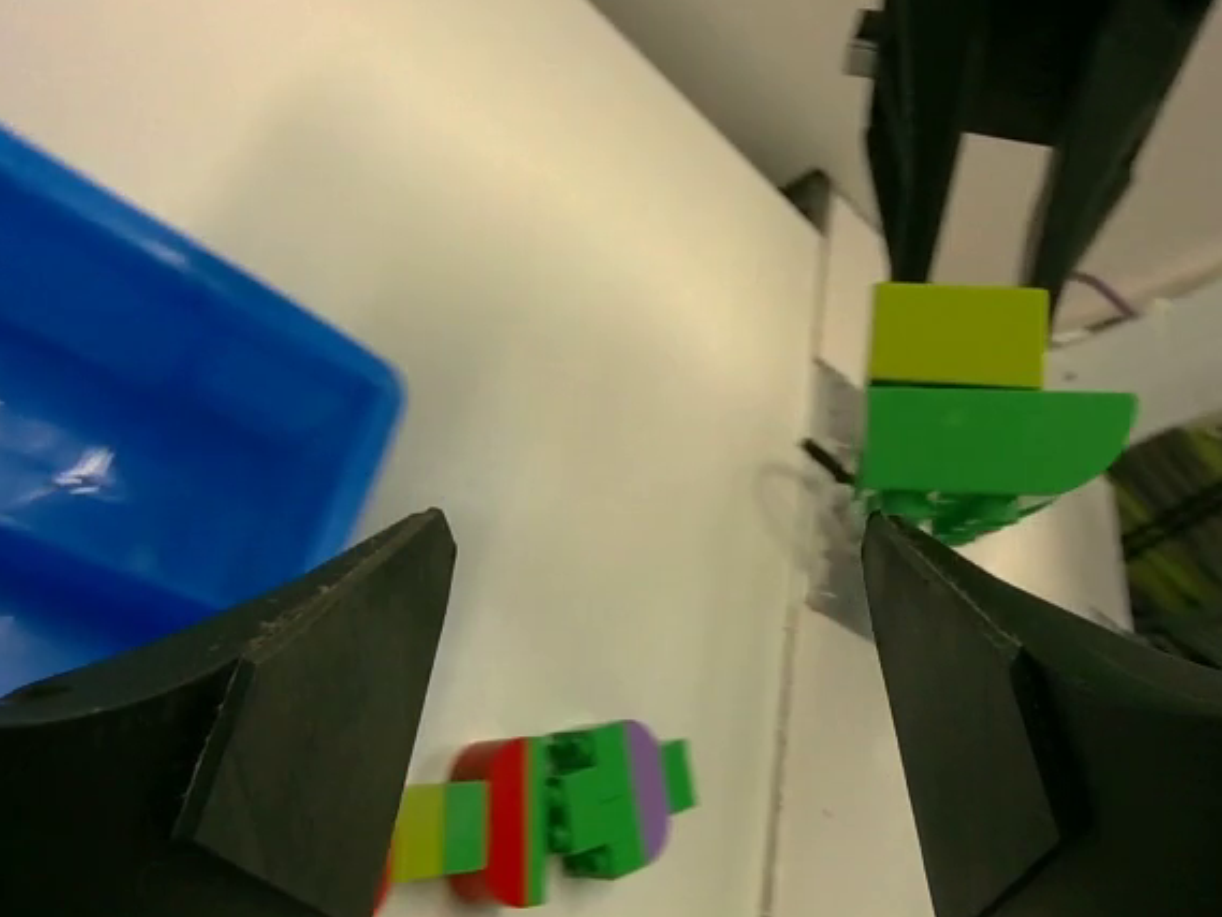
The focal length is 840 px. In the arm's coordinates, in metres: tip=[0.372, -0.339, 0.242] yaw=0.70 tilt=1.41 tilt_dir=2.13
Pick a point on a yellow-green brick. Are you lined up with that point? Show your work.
Yellow-green brick: at (937, 331)
Where the gripper would land, going straight down: (239, 704)
Error right in the picture ≈ 0.030 m
Error up in the picture ≈ 0.035 m
Picture right, in the arm's axes = (cos(yaw), sin(yaw)) = (cos(0.70), sin(0.70)) = (0.765, 0.644)
Picture up, in the arm's axes = (-sin(yaw), cos(yaw)) = (-0.644, 0.765)
Move = error right × picture right + error up × picture up = 0.030 × (0.765, 0.644) + 0.035 × (-0.644, 0.765) = (0.000, 0.046) m
New position = tip + move = (0.372, -0.339) + (0.000, 0.046) = (0.372, -0.293) m
Distance to move = √(0.000² + 0.046²) = 0.046 m
Lined up (within 0.02 m)? 0.046 ≥ 0.02, so no
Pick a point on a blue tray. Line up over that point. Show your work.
Blue tray: at (194, 432)
Where the gripper would land, going straight down: (239, 704)
Error right in the picture ≈ -0.040 m
Error up in the picture ≈ 0.092 m
Picture right, in the arm's axes = (cos(yaw), sin(yaw)) = (cos(0.70), sin(0.70)) = (0.765, 0.644)
Picture up, in the arm's axes = (-sin(yaw), cos(yaw)) = (-0.644, 0.765)
Move = error right × picture right + error up × picture up = -0.040 × (0.765, 0.644) + 0.092 × (-0.644, 0.765) = (-0.090, 0.045) m
New position = tip + move = (0.372, -0.339) + (-0.090, 0.045) = (0.282, -0.294) m
Distance to move = √((-0.090)² + 0.045²) = 0.101 m
Lined up already (within 0.02 m)? 0.101 ≥ 0.02, so no
